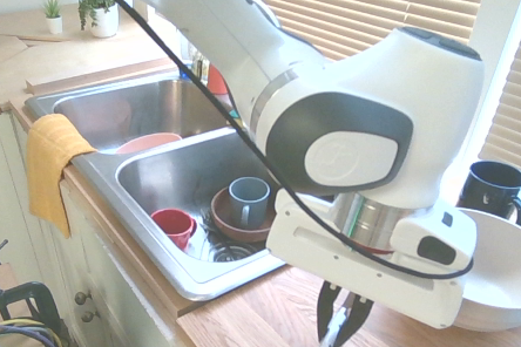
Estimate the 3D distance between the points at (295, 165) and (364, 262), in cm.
16.8
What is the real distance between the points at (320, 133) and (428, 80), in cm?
8.8
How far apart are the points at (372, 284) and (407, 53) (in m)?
0.225
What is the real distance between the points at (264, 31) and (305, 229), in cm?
19.5
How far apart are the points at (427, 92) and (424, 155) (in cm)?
5.0
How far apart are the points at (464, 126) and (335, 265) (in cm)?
18.1
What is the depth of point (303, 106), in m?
0.325
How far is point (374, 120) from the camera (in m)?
0.325
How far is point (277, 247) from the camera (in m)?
0.503
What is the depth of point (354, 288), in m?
0.473
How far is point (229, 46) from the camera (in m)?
0.405
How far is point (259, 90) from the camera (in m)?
0.374
